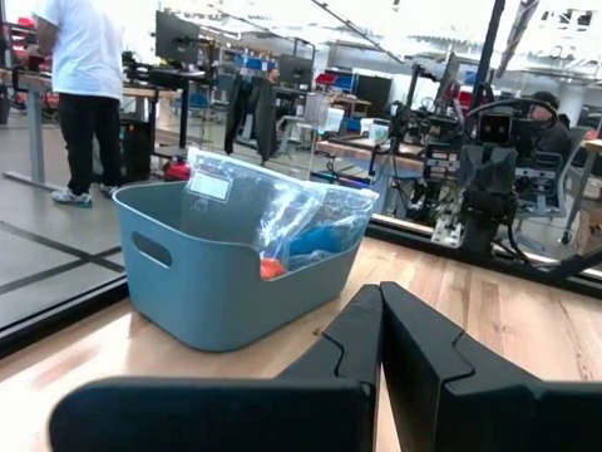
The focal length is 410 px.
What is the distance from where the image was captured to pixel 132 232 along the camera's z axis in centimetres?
39.5

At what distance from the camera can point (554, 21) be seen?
12.655ft

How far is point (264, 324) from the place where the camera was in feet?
1.35

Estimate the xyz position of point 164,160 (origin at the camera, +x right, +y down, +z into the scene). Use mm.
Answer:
(-1278, -623, 4006)

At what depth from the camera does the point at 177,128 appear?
14.126ft

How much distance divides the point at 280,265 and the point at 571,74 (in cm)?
487.9

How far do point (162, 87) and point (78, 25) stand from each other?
1312 mm

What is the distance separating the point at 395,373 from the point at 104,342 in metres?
0.38

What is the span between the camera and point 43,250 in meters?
2.37

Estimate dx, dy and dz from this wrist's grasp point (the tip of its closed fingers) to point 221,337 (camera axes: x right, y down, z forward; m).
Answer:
(-0.093, 0.082, 0.274)

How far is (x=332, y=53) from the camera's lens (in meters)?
4.57

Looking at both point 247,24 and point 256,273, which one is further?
point 247,24

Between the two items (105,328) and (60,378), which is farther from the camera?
(105,328)

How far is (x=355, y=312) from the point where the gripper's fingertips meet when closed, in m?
0.03

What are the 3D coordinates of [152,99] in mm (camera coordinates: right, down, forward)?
(-1265, -1082, 3635)

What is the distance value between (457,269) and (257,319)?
0.38 meters

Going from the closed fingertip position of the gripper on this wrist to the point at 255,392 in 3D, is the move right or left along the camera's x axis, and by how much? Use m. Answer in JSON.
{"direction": "left", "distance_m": 0.025}

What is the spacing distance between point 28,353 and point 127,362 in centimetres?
8.2

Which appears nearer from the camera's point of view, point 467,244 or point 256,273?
point 256,273

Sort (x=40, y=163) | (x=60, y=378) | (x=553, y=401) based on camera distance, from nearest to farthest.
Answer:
(x=553, y=401) < (x=60, y=378) < (x=40, y=163)

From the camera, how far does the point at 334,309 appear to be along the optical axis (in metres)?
0.49

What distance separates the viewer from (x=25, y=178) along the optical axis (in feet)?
11.25

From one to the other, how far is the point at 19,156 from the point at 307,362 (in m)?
4.86

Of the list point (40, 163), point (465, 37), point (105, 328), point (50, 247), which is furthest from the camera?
point (465, 37)

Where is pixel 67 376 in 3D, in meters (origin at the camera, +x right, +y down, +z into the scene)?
(-0.190, 0.123, 0.349)

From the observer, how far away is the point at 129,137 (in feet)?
12.04

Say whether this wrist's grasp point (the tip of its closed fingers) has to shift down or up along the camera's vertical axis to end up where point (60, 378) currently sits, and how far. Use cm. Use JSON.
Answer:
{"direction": "down", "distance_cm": 10.3}
